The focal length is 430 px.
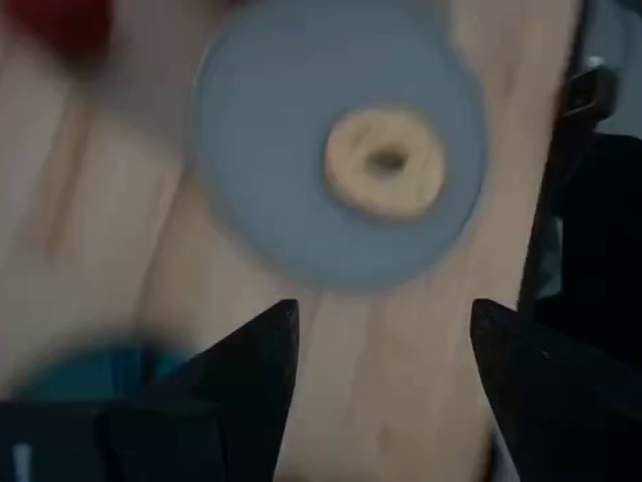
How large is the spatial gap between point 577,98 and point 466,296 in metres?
0.229

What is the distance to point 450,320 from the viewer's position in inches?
15.88

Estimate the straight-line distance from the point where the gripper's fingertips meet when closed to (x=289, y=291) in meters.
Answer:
0.262

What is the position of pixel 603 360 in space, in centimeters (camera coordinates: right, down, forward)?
(4.7, 2.0, 6.8)

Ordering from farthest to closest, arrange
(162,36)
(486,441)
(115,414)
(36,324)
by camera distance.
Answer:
(486,441), (162,36), (36,324), (115,414)

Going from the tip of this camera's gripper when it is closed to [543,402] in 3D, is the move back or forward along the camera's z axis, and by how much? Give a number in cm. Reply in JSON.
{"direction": "back", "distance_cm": 3.7}

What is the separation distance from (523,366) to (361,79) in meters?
0.358

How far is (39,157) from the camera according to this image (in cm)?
32.9

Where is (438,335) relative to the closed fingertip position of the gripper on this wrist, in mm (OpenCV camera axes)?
(92, 68, 290)

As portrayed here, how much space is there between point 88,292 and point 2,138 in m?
0.125

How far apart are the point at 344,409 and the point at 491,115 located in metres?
0.319

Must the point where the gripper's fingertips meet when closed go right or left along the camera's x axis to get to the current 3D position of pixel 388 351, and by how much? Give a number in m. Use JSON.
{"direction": "right", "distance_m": 0.043}

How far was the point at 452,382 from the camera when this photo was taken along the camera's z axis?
399 millimetres

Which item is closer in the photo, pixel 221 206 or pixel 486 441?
pixel 221 206

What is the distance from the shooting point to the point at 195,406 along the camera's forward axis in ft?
0.191

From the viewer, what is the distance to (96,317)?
329 millimetres

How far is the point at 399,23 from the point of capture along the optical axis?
1.316ft

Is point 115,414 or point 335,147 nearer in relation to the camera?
point 115,414

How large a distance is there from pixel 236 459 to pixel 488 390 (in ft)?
0.187

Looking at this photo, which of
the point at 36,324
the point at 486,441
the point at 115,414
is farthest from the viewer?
the point at 486,441

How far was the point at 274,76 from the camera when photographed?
0.373 metres

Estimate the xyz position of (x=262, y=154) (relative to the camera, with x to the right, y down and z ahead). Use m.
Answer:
(-0.047, -0.072, 0.365)

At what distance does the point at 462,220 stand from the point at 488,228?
42mm

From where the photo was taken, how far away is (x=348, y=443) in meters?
0.369

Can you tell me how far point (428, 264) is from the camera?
1.269ft

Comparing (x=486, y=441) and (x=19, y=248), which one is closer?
(x=19, y=248)

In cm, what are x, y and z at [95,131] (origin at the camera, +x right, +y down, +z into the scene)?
(-17.0, -8.2, 33.9)
